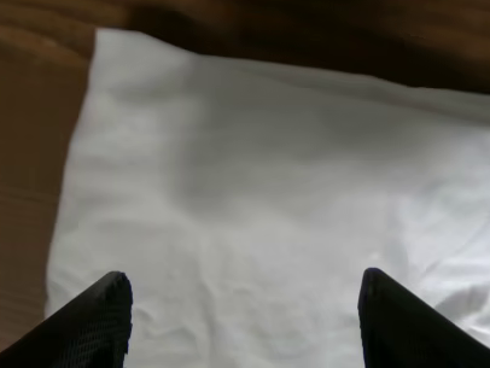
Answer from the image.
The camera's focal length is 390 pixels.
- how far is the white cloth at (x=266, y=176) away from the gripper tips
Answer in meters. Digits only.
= 0.062
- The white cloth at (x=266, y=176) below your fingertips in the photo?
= no
